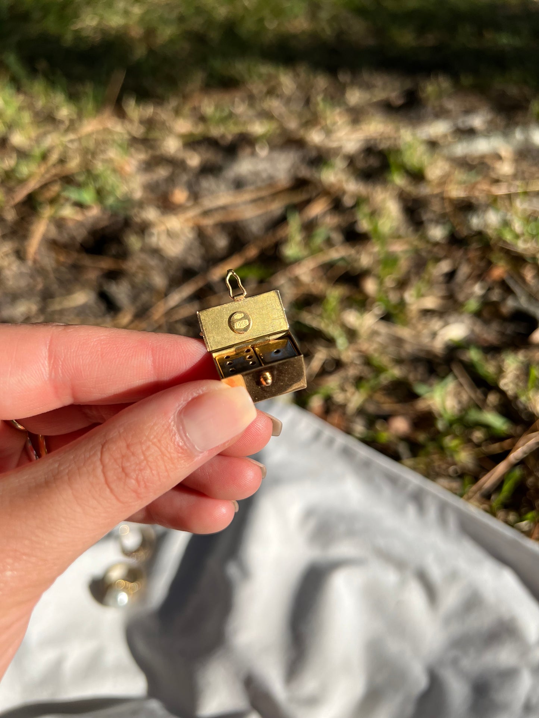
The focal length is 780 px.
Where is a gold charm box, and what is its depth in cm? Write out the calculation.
Position in the image: (253, 342)
Opposite edges: (227, 274), (286, 393)
Span in the image = sqrt((286 - 227)**2 + (393 - 274)**2) = 133 px
True span ~ 2.0 cm
Depth = focal length * true span / span in the image = 780 * 2.0 / 133 = 11.7 cm
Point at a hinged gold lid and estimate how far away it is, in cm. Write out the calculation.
Position in the image: (242, 320)
Opposite edges: (202, 332), (283, 309)
Span in the image = sqrt((283 - 202)**2 + (332 - 309)**2) = 84 px
True span ~ 1.3 cm
Depth = focal length * true span / span in the image = 780 * 1.3 / 84 = 12.1 cm
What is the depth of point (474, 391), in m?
0.167
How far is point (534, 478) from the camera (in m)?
0.153
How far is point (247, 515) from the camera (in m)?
0.145
